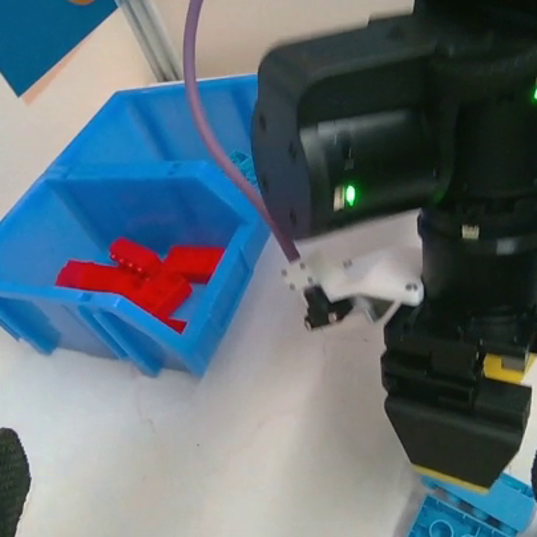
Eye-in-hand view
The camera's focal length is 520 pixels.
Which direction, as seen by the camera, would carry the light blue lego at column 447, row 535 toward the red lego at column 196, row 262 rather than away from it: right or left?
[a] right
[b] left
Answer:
b
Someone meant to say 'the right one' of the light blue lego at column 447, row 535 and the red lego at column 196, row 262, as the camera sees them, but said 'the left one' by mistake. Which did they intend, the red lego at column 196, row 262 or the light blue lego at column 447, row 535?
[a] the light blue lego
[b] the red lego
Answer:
a
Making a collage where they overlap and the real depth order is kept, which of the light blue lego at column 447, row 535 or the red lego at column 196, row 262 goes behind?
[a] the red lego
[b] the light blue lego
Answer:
a
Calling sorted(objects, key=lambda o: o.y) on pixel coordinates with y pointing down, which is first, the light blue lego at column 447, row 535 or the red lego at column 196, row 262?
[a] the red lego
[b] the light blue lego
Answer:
a
